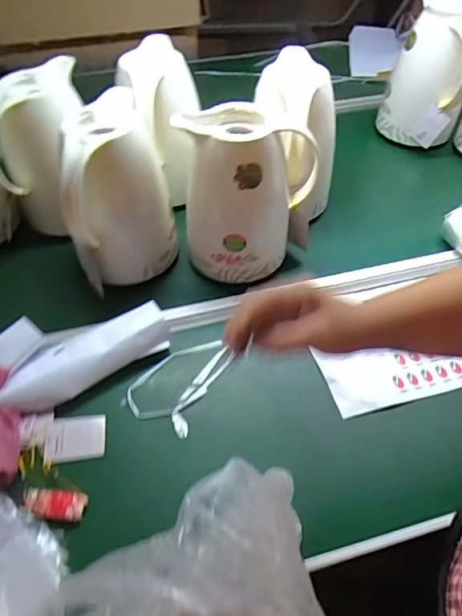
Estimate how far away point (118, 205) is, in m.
0.592
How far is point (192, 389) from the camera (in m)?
0.591
